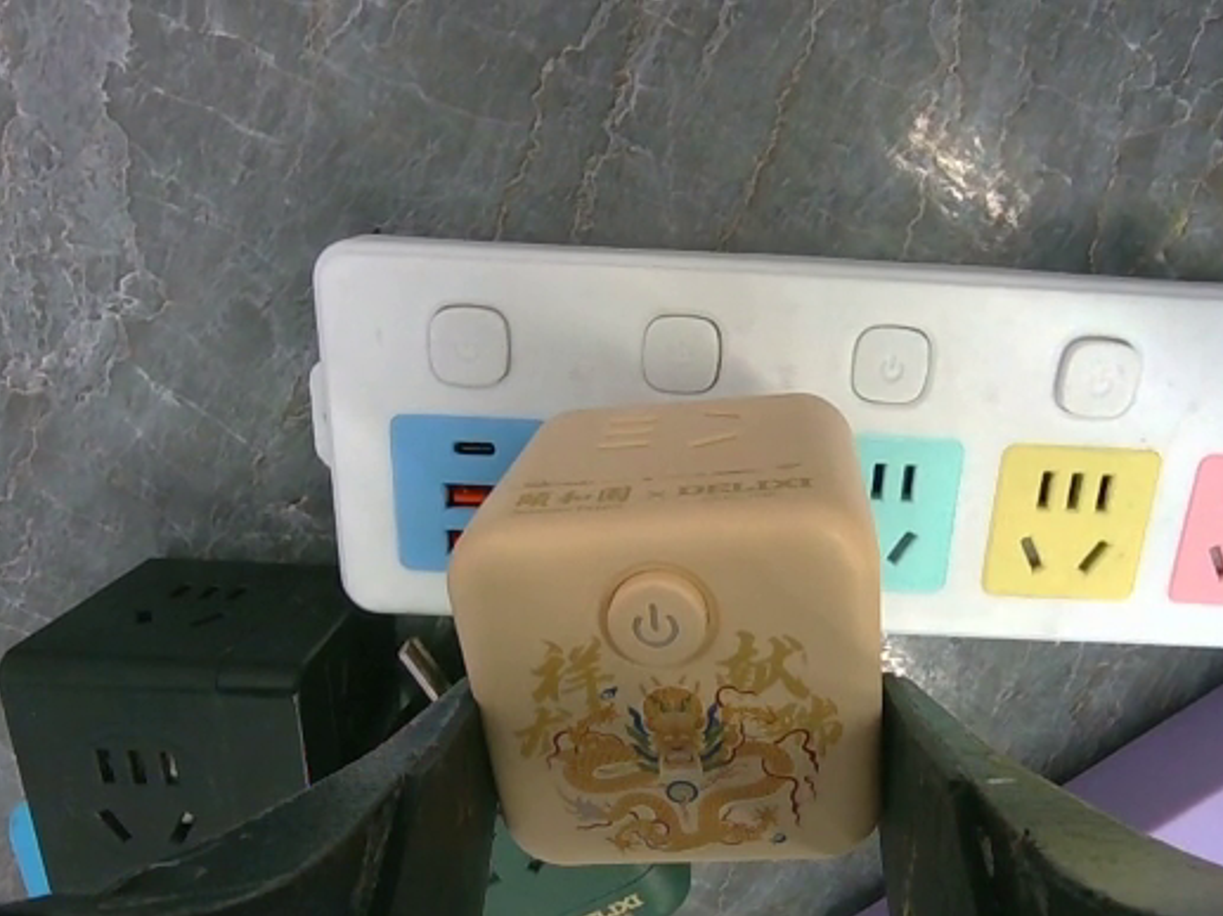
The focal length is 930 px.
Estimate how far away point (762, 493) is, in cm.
11.8
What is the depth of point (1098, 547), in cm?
20.0
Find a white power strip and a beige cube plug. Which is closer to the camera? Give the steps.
White power strip: pixel (1056, 410), depth ≈ 18.8 cm
Beige cube plug: pixel (668, 571), depth ≈ 11.6 cm
Comparison: 11.6 < 18.8
Closer to the camera: beige cube plug
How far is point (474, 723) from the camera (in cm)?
12.2
